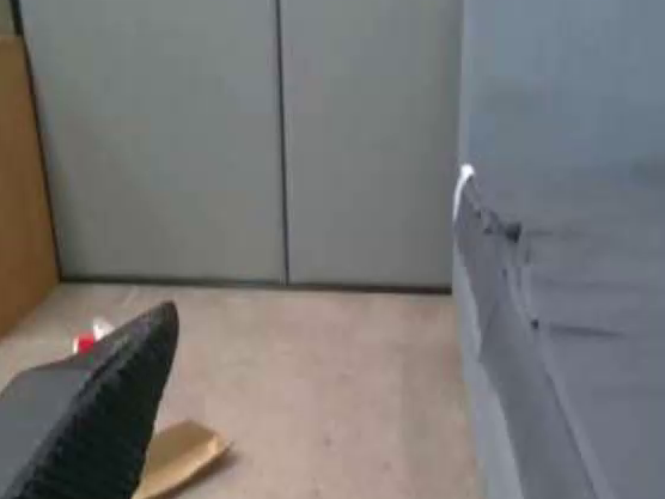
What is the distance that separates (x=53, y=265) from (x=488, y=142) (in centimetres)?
107.3

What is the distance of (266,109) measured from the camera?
4.627 ft

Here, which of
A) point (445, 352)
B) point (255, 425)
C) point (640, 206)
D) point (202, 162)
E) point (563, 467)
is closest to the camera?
point (563, 467)

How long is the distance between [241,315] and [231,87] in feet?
1.31

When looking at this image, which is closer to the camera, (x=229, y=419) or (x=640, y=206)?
(x=640, y=206)

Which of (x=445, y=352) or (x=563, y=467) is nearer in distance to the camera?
(x=563, y=467)

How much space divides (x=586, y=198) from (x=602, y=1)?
0.43 m

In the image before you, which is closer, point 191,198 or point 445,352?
point 445,352

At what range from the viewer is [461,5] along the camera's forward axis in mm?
1293

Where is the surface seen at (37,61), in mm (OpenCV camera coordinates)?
(-689, -327, 1448)

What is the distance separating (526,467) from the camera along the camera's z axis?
1.393ft

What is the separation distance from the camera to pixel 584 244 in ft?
2.11

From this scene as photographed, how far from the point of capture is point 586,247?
2.089 ft

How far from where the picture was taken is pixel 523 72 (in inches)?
44.42

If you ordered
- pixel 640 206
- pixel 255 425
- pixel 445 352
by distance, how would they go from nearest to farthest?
1. pixel 640 206
2. pixel 255 425
3. pixel 445 352

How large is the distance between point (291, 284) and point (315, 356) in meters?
0.33

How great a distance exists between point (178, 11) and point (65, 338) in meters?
0.60

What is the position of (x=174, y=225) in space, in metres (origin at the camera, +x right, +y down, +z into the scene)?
(-0.398, -0.042, 1.514)

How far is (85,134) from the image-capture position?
1.48m

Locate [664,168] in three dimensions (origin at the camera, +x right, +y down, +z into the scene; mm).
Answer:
(603, -112, 1020)

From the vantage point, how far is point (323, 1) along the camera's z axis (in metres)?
1.33

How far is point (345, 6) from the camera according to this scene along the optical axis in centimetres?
132.7

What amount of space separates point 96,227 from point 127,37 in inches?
14.66
